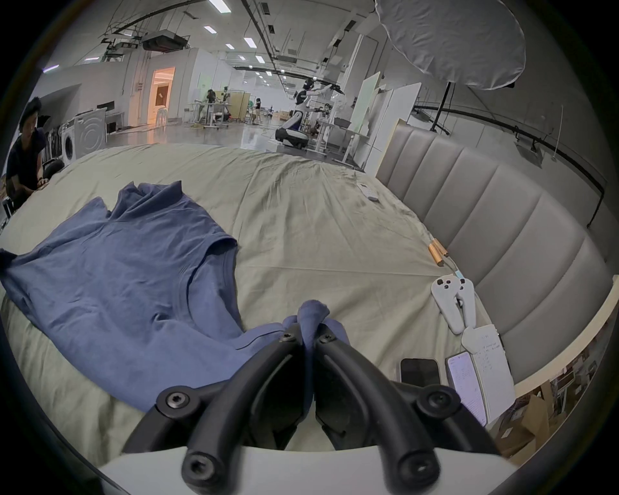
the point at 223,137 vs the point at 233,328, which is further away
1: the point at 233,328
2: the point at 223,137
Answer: 2
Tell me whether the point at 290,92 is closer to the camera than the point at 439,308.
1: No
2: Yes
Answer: 1
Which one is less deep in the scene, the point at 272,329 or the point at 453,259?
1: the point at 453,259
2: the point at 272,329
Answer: 2
